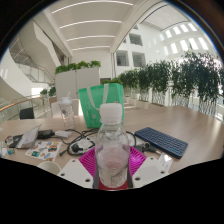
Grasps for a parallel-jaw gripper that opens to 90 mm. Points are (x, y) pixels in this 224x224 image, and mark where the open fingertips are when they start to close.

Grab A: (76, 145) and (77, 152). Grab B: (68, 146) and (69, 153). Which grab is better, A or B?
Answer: A

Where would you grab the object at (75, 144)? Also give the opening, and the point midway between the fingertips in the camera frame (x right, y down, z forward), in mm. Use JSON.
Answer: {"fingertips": [[72, 154], [80, 145]], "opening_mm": 62, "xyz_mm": [-143, 151, 305]}

